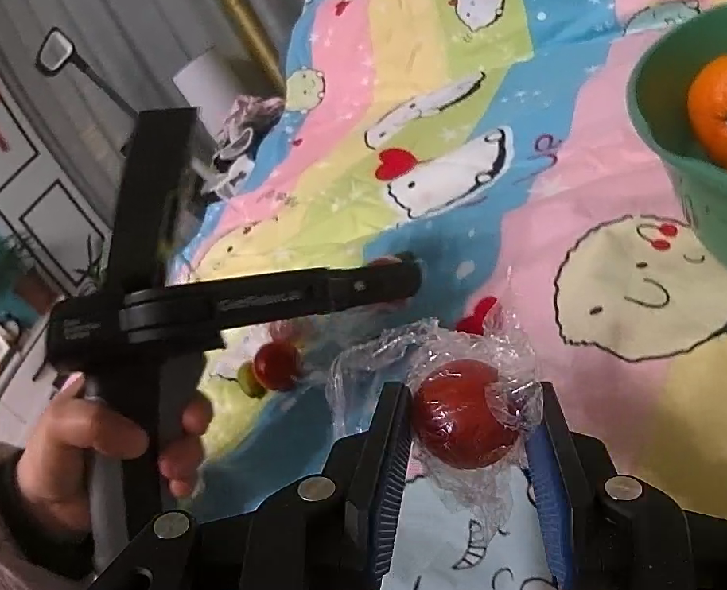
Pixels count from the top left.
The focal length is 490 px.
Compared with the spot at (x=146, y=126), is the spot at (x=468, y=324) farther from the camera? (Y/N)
Y
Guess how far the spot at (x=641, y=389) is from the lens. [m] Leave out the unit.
0.158
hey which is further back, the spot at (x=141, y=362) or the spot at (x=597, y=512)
spot at (x=141, y=362)
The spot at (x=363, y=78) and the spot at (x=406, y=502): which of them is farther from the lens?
spot at (x=363, y=78)
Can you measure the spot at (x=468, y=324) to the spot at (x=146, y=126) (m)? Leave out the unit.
0.184
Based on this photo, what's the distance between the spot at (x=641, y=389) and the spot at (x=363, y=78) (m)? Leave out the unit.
0.670
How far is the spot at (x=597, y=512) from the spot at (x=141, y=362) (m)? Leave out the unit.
0.176
